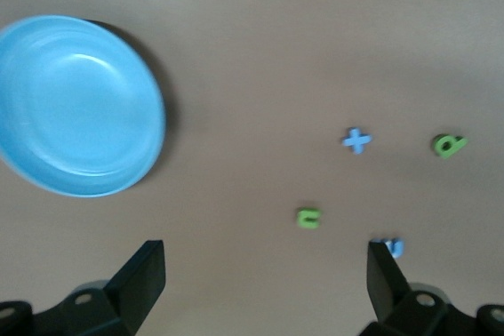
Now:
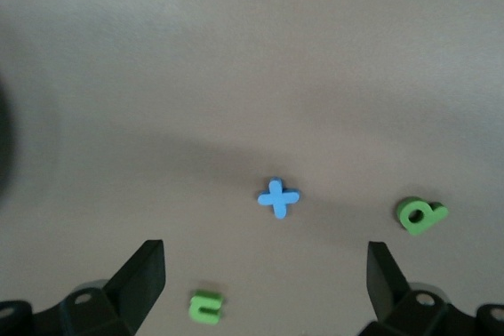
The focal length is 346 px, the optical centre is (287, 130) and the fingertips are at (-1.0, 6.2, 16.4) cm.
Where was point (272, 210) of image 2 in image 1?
[351, 149]
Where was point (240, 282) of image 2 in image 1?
[330, 199]
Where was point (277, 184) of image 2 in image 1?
[356, 131]
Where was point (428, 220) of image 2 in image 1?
[455, 148]
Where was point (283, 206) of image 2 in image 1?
[359, 145]
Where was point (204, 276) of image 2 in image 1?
[305, 197]
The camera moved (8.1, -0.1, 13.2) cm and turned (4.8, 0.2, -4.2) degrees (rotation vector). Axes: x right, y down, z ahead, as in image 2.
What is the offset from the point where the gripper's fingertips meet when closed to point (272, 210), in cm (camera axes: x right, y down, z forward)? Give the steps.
In image 1: (351, 149)
Lens distortion: small
With the camera's turn undone = (351, 149) rotated by (-4.8, -0.2, 4.2) degrees = (348, 183)
Parallax in x = 348 - 272 = 76 px
Pixels from centre = 348 - 287 = 61 px
Depth = (focal length * move right - pixels from centre * move ahead) / parallax = (346 * 8.1 - 61 * 13.2) / 76 = (2802.6 - 805.2) / 76 = 1997.4 / 76 = 26.3 cm
Right of the camera = (x - centre x) * depth / focal length = (272 - 287) * 26.3 / 346 = -1.1 cm
Down from the camera = (y - centre y) * depth / focal length = (210 - 130) * 26.3 / 346 = 6.1 cm
Offset = (right, down, depth) - fingertips = (-1.1, 6.1, 26.3) - (-1.0, 6.2, 16.4) = (-0.1, -0.1, 9.9) cm
Between the fingers? no
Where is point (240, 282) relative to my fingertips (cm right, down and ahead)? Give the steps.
In image 1: (330, 199)
Lens distortion: small
With the camera's turn undone = (330, 199) rotated by (-4.8, -0.2, 4.2) degrees = (323, 233)
Parallax in x = 323 - 240 = 83 px
Pixels from centre = 323 - 287 = 36 px
Depth = (focal length * move right - pixels from centre * move ahead) / parallax = (346 * 8.1 - 36 * 13.2) / 83 = (2802.6 - 475.2) / 83 = 2327.4 / 83 = 28.0 cm
Right of the camera = (x - centre x) * depth / focal length = (240 - 287) * 28.0 / 346 = -3.8 cm
Down from the camera = (y - centre y) * depth / focal length = (282 - 130) * 28.0 / 346 = 12.3 cm
Offset = (right, down, depth) - fingertips = (-3.8, 12.3, 28.0) - (-1.0, 6.2, 16.4) = (-2.8, 6.1, 11.6) cm
Between the fingers? no
